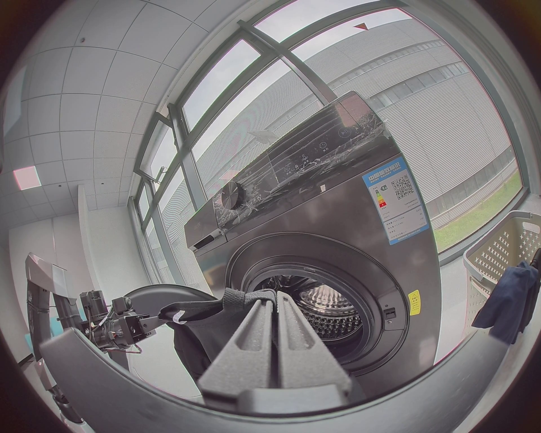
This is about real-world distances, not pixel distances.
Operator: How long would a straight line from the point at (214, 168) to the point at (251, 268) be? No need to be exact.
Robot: 1388 millimetres.
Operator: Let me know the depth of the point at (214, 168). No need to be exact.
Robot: 1443 millimetres.
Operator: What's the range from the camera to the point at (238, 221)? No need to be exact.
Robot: 309 millimetres.
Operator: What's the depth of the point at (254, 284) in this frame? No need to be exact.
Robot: 331 millimetres.
